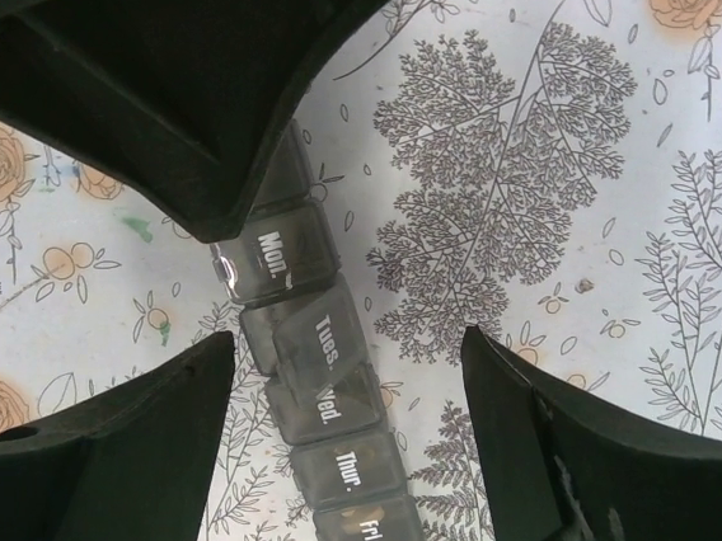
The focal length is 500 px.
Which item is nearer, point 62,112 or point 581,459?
point 581,459

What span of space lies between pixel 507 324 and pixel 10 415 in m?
0.21

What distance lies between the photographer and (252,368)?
0.20 metres

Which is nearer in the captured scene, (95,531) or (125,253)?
(95,531)

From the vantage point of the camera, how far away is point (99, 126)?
0.10 m

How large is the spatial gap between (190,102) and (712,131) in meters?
0.18

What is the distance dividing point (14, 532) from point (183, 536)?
5.4 cm

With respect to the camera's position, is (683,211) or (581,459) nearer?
(581,459)

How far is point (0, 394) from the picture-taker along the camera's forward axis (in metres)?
0.20

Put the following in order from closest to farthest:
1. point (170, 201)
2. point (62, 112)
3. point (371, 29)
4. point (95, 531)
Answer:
point (95, 531) < point (62, 112) < point (170, 201) < point (371, 29)

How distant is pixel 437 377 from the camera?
201 mm

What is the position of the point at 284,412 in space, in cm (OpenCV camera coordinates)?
(-2.8, 5.2, 18.3)

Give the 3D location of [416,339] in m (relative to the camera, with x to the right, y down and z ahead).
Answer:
(0.022, 0.027, 0.197)

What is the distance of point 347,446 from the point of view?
0.19m

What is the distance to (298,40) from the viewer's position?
3.28 inches

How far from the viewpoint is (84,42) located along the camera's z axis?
0.08 metres

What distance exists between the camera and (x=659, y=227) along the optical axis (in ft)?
0.61

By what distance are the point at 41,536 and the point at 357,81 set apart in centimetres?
15.4

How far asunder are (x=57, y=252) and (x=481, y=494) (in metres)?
0.20

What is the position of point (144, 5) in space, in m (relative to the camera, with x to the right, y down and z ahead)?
(-0.036, -0.044, 0.082)

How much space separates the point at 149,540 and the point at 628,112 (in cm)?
19.1

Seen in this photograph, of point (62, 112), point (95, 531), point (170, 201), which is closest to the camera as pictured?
point (95, 531)

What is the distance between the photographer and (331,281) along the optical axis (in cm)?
17.4
